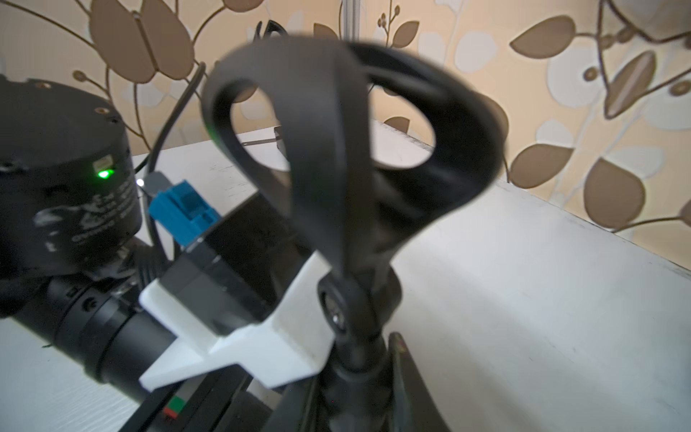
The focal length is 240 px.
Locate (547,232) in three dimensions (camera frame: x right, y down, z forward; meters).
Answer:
(0.285, 0.029, 0.352)

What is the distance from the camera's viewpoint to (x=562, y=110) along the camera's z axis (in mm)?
372

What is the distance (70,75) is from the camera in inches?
17.37

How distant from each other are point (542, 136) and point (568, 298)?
25.7cm

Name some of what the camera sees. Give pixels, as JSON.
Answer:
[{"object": "microphone stand", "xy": [337, 188]}]

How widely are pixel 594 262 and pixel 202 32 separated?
784mm

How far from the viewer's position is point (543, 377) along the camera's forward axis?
8.27 inches

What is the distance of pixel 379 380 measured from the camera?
6.5 cm

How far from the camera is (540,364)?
217 mm

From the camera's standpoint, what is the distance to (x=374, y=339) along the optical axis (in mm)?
64

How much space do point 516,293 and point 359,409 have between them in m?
0.28

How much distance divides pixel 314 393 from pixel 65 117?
0.14 m

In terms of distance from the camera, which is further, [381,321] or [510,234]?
[510,234]

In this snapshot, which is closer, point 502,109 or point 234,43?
point 502,109

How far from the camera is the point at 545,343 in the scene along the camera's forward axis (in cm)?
23.2

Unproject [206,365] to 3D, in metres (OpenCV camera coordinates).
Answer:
(-0.047, 0.046, 0.078)

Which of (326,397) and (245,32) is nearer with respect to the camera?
(326,397)

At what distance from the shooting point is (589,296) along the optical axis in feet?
0.89
